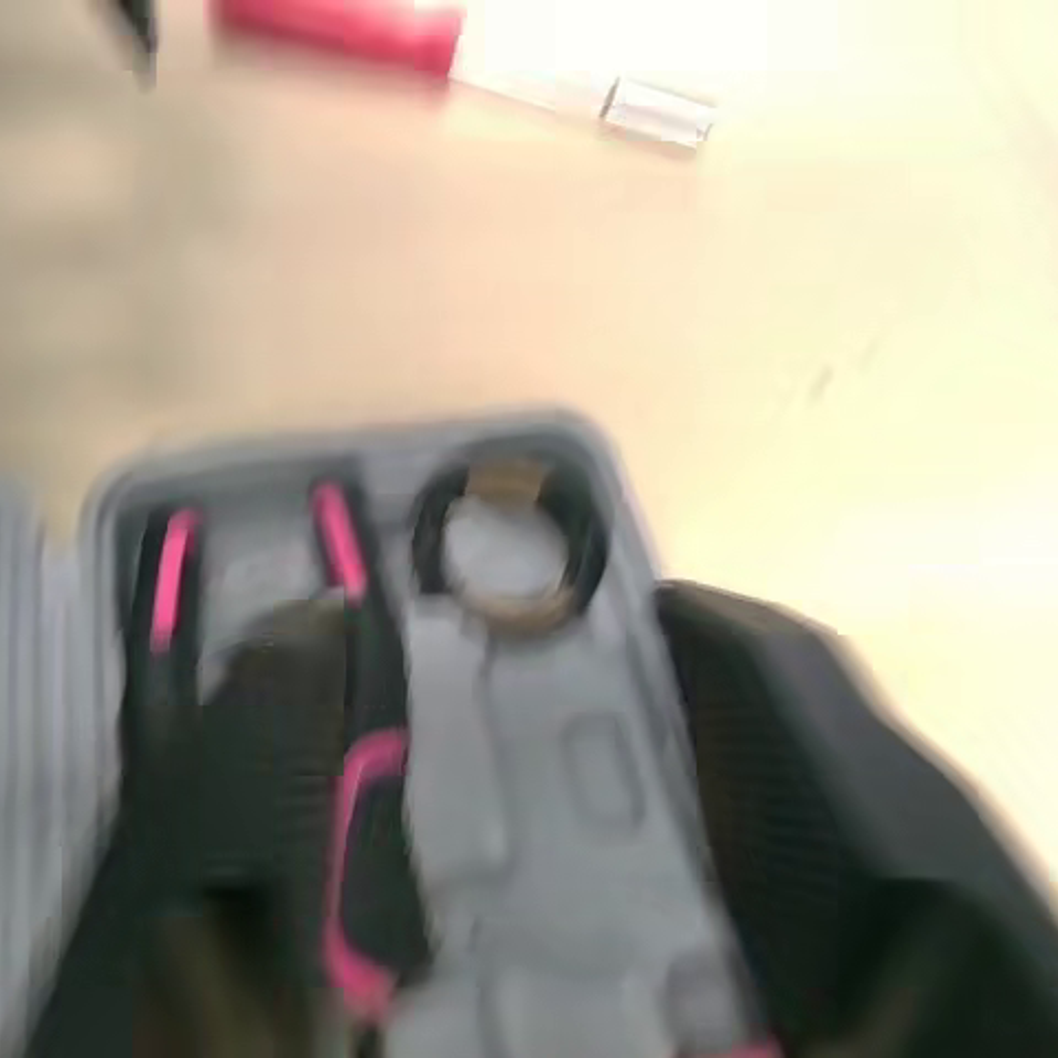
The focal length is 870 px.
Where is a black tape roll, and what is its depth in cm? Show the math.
Location: (505, 483)
Opposite edges: (413, 547), (607, 547)
Size in the image = 607 - 413 = 194 px
Physical size: about 4.4 cm
Depth = focal length * physical size / size in the image = 870 * 4.4 / 194 = 19.7 cm
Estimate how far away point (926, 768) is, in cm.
6.4
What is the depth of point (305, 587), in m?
0.192
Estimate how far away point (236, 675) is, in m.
0.079
